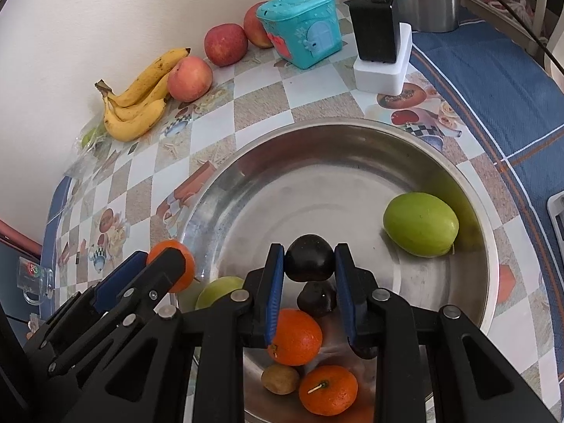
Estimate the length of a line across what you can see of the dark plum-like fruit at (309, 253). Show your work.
True size ≈ 2.4 cm
Edges: (309, 234), (309, 281)
Size in the image = 281 - 234 = 47 px
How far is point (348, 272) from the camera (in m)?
0.092
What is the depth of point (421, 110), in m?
0.197
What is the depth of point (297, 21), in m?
0.206
